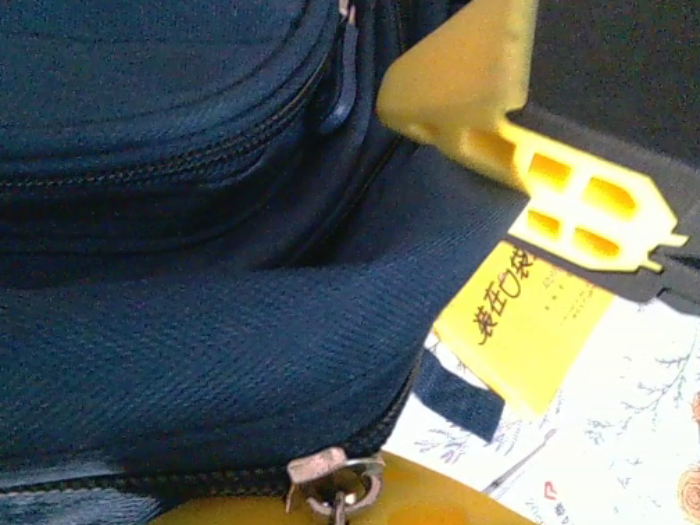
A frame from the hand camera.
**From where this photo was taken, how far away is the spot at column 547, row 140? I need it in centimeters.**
It's about 9 cm away.

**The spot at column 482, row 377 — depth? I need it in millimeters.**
Around 291 mm.

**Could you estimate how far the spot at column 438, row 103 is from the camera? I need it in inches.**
Maybe 4 in.

